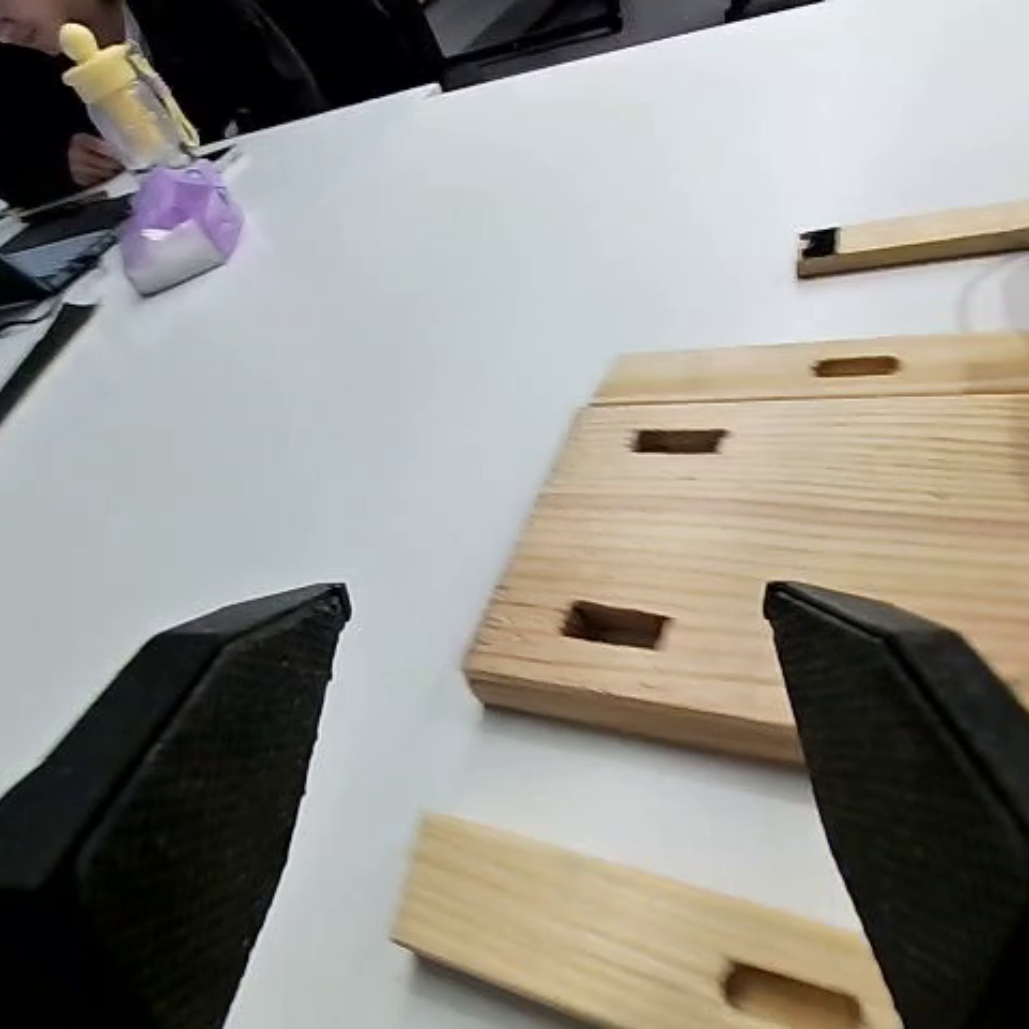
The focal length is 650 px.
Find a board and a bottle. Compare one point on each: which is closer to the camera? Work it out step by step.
Board: pixel (624, 948), depth ≈ 16.0 cm
Bottle: pixel (133, 108), depth ≈ 70.2 cm
Comparison: 16.0 < 70.2
Answer: board
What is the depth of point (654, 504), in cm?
24.1
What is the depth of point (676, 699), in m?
0.191
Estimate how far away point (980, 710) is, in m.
0.060
